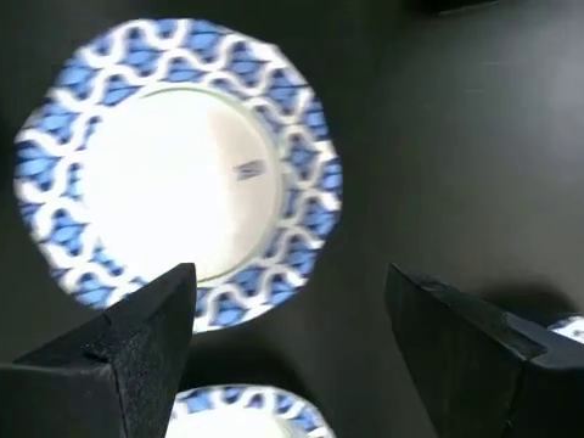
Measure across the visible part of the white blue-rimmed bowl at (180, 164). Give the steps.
Physical size ≈ 18.8 cm
Edge pixels: (19, 133), (339, 209)
Size in pixels = √((339 - 19)² + (209 - 133)²) = 329 px
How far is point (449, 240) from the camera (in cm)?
32.2
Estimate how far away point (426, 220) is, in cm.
31.5
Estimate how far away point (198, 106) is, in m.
0.266
